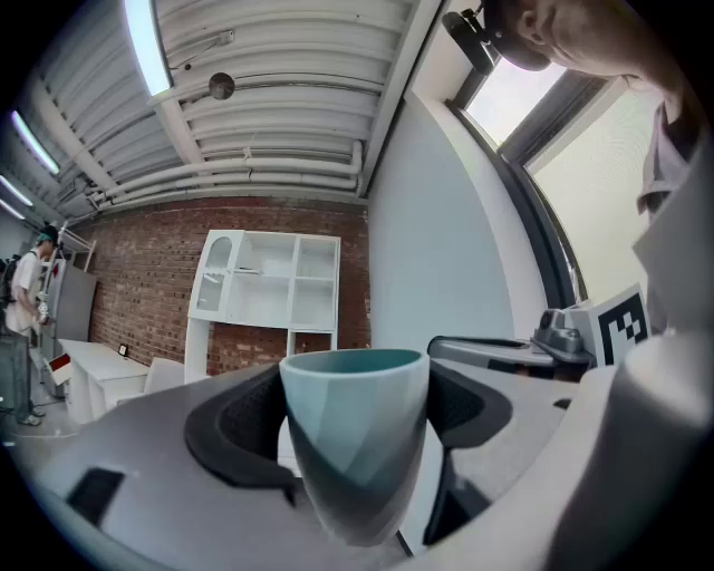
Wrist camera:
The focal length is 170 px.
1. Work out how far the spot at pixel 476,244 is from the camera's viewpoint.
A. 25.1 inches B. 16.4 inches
B
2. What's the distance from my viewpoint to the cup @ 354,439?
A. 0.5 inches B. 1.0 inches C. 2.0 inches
C
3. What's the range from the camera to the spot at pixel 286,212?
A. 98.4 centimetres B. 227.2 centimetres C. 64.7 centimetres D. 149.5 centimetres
D
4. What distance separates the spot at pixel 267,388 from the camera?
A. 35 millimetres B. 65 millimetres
B
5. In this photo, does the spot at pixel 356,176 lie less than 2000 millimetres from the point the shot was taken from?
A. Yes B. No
A
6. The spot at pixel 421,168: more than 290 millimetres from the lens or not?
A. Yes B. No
A
